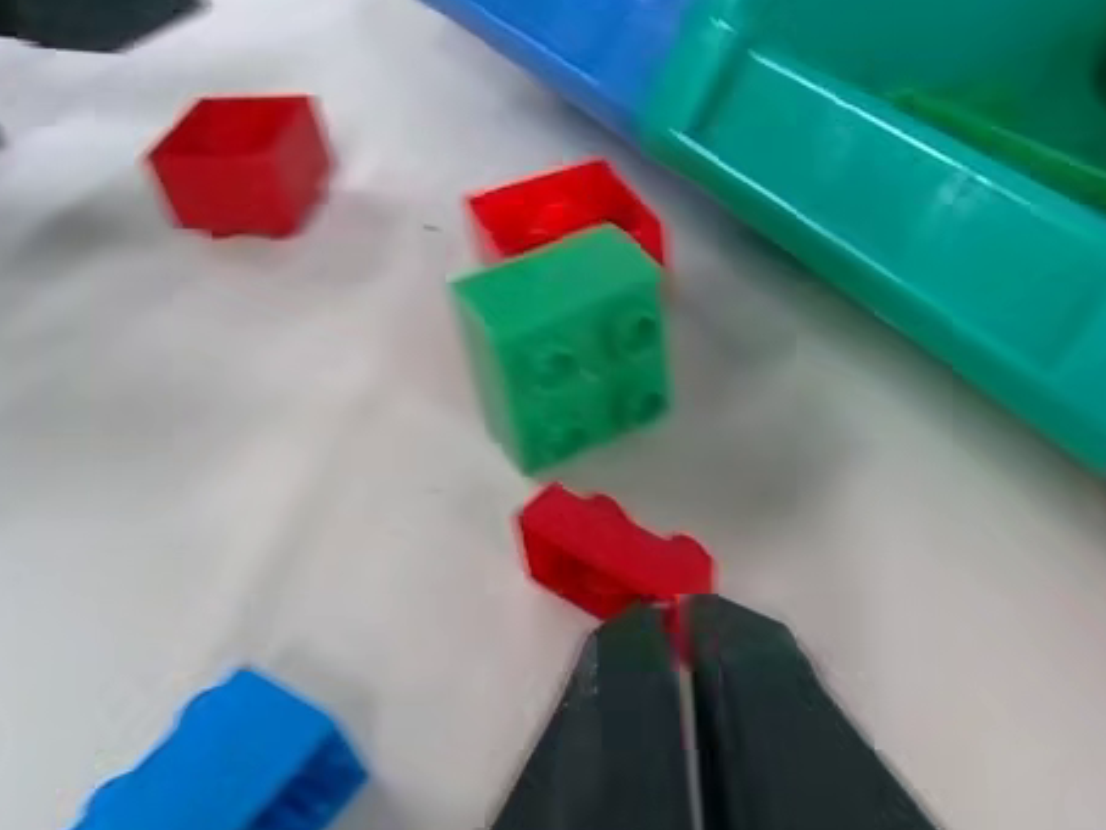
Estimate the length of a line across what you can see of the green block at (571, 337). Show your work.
True span ≈ 3.5 cm
Opposite edges: (538, 251), (610, 440)
Span in pixels = √((610 − 538)² + (440 − 251)²) = 202 px
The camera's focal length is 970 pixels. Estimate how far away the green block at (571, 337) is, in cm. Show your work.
Depth = focal length × true span ÷ span in pixels = 970 × 3.5 ÷ 202 = 16.8 cm
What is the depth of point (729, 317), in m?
0.196
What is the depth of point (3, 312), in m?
0.220
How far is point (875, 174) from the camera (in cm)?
15.5
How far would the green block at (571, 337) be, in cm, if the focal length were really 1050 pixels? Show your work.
Depth = focal length × true span ÷ span in pixels = 1050 × 3.5 ÷ 202 = 18.2 cm
